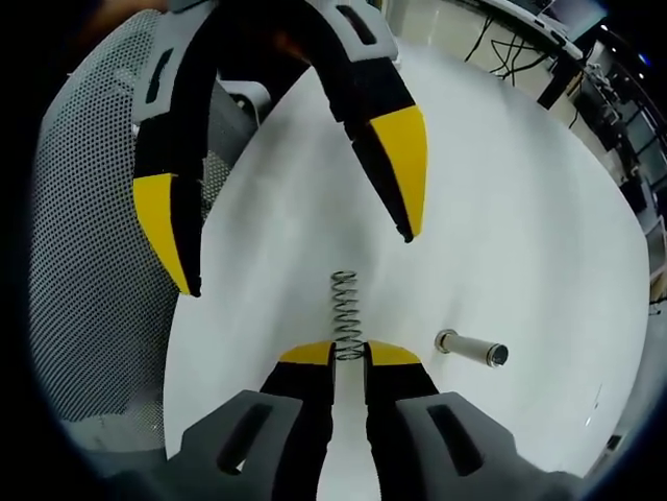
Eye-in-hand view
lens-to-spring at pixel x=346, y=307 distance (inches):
5.4
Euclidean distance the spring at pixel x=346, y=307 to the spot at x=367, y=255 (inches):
1.4
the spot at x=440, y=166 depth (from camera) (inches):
6.4
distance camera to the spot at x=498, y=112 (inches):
7.6
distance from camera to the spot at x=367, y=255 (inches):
5.7
